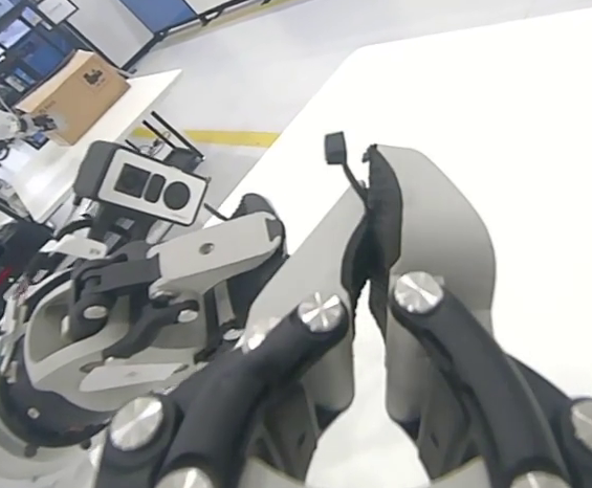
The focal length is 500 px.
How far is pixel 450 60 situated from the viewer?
49.4 cm

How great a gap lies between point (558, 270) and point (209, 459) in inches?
10.94

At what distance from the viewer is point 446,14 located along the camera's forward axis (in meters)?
1.89

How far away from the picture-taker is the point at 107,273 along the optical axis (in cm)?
20.2

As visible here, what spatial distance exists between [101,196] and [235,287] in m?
0.11

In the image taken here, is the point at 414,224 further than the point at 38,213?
No

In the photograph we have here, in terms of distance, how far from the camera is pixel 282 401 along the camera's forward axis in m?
0.08

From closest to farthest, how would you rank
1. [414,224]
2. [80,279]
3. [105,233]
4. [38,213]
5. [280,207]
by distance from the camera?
[414,224], [80,279], [105,233], [280,207], [38,213]

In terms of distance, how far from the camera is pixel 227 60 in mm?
3436

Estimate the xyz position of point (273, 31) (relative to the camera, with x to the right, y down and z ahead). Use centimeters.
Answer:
(-10.6, -147.0, 318.0)

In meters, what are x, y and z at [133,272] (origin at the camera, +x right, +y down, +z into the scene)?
(-0.059, 0.009, 0.200)

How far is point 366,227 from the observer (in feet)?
0.35

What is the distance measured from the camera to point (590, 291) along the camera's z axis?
0.26 meters

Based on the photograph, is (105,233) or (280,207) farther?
(280,207)

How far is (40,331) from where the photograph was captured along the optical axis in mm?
229

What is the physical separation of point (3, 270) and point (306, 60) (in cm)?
206.8

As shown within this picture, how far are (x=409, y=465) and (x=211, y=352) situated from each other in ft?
0.46
